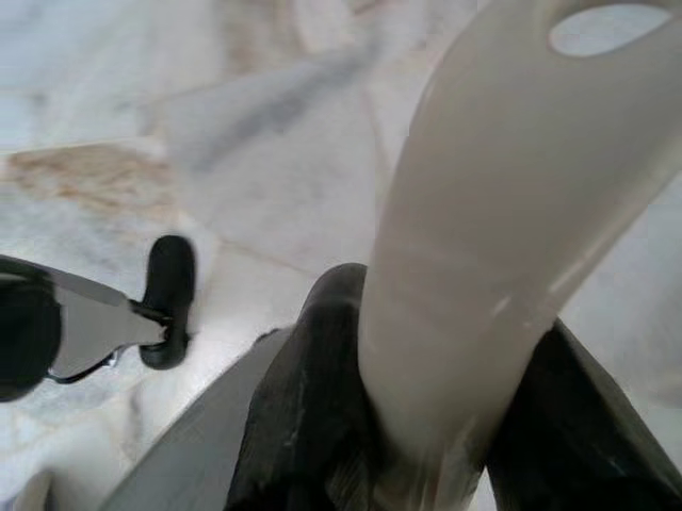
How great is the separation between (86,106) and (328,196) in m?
0.39

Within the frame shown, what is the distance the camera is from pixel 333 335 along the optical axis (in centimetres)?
5.8

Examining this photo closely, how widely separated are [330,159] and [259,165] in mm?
107

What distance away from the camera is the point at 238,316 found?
25.58 inches

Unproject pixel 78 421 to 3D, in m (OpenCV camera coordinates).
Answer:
(-0.404, 0.261, 0.664)

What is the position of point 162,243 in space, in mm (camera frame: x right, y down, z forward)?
(-266, -12, 644)

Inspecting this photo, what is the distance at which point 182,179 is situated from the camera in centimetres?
65.5

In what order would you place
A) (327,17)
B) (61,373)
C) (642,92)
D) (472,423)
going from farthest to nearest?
1. (327,17)
2. (61,373)
3. (642,92)
4. (472,423)

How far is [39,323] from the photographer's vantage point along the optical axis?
318 millimetres

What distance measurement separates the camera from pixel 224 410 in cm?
8.7

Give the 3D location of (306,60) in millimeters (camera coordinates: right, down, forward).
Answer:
(-52, -284, 642)

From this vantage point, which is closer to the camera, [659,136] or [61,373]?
[659,136]

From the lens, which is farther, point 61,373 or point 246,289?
point 246,289

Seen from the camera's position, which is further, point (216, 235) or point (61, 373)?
point (216, 235)

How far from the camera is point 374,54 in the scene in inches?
25.23

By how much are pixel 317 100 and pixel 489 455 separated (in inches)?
25.12

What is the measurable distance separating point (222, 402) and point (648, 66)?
130 millimetres

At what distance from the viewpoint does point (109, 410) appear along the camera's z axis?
65.4 cm

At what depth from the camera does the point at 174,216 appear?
0.65 meters

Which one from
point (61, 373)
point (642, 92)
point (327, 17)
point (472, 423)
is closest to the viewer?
point (472, 423)

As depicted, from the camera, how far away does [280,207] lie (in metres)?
0.65

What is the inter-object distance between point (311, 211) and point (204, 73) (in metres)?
0.26

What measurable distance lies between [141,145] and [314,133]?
26.3 cm
